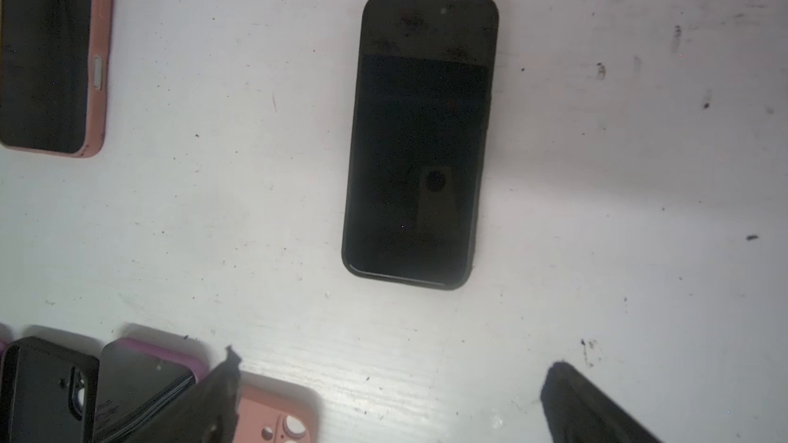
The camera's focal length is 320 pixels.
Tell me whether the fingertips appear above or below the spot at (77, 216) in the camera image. Below.
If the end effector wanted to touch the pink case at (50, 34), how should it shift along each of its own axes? 216 mm to the left, 83 mm up, 165 mm forward.
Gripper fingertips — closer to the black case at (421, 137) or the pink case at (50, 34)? The black case.
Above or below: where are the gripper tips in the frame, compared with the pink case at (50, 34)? Below.
